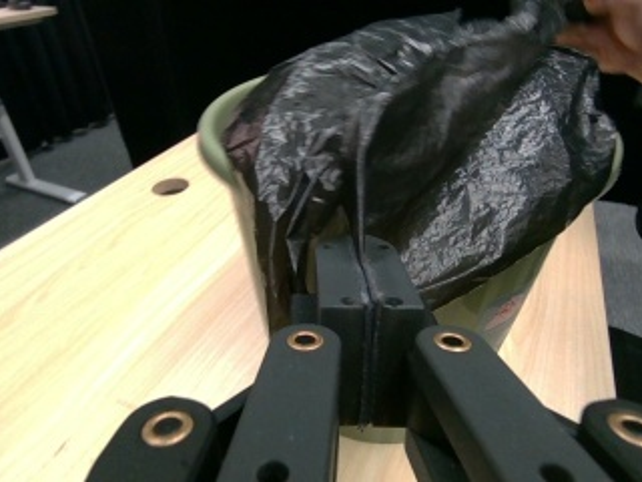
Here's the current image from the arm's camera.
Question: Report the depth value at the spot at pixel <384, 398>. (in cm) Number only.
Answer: 8.4

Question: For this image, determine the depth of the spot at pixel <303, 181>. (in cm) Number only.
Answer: 12.8

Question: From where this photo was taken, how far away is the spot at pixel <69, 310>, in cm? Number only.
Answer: 39.7

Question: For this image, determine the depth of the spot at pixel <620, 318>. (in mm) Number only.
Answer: 1334

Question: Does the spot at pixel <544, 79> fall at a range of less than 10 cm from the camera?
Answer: no

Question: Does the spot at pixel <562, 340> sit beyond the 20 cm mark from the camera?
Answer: yes

